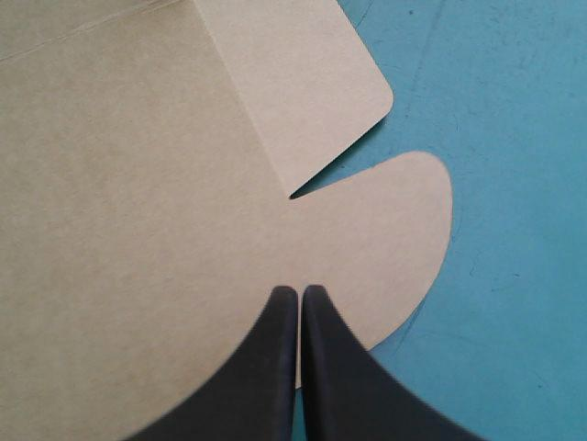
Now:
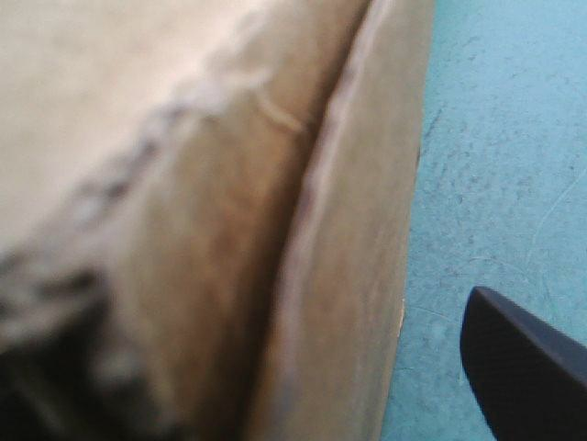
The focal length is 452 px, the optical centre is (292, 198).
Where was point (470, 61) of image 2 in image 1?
out of view
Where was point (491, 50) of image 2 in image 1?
out of view
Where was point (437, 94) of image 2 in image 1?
out of view
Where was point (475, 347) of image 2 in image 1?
on the gripper
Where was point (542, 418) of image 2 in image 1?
on the gripper
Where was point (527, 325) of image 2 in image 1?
on the gripper
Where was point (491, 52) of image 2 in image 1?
out of view
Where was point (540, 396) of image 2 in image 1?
on the gripper
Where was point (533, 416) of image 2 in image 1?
on the gripper
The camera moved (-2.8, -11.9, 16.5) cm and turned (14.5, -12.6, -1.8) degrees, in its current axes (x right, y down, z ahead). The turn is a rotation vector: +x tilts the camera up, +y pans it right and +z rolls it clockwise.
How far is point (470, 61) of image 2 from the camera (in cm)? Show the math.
Match in image 1: out of view, so can't triangulate
Depth ≈ 31.2 cm
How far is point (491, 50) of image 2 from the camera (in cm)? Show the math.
Match in image 1: out of view, so can't triangulate
Depth ≈ 31.6 cm
